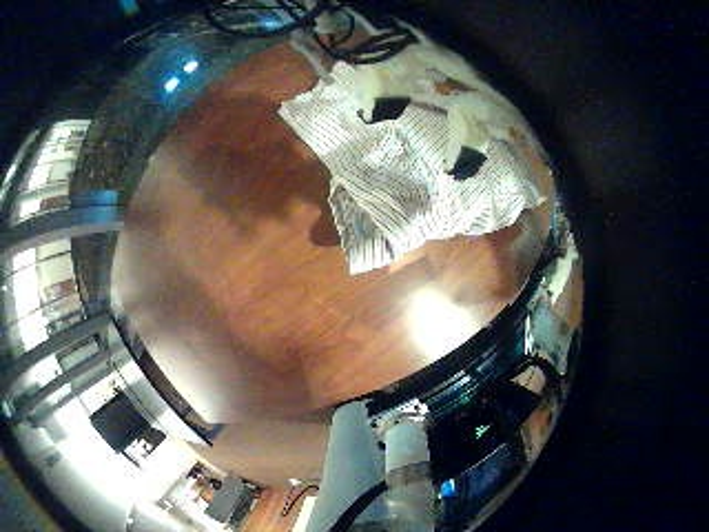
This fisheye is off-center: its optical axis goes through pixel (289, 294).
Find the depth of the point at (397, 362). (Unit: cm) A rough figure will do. 20
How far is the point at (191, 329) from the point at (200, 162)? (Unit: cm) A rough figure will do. 30
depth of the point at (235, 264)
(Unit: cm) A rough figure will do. 23
